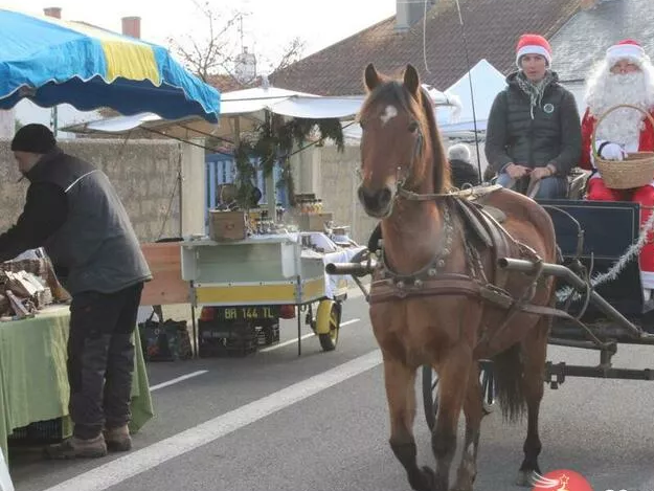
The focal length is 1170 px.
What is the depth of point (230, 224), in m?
10.867
